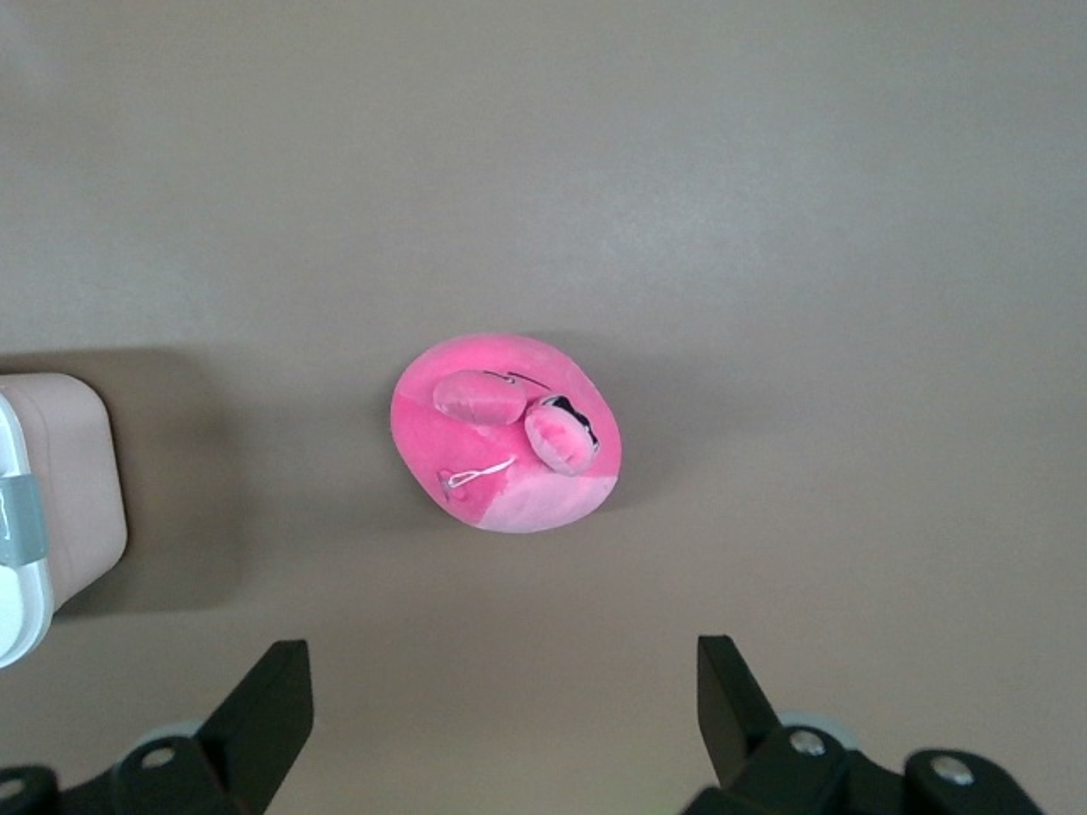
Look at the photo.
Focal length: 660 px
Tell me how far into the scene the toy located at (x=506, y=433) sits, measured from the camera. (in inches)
17.2 inches
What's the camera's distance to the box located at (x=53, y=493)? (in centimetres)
47.1 centimetres
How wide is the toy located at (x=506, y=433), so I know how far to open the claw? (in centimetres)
17.4 centimetres
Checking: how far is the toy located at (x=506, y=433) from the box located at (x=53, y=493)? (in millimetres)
335 millimetres
